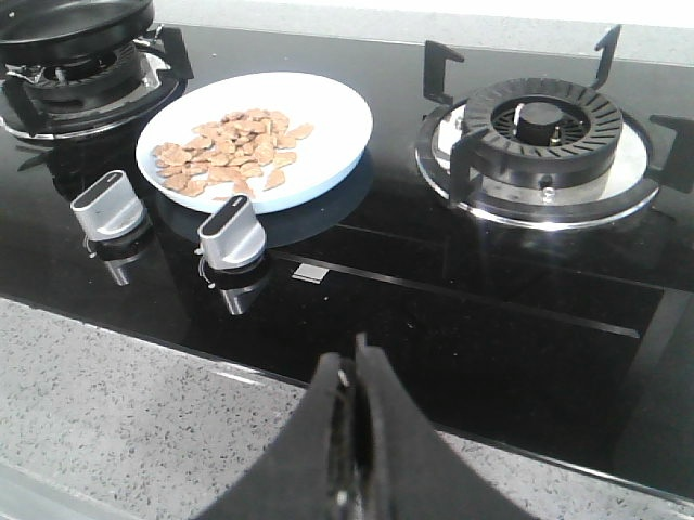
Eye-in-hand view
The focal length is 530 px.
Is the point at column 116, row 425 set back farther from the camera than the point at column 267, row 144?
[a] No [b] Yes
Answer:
[a]
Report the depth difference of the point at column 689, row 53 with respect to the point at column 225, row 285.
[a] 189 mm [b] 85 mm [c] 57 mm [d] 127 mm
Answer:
[a]
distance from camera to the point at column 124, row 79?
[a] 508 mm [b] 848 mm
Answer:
[a]
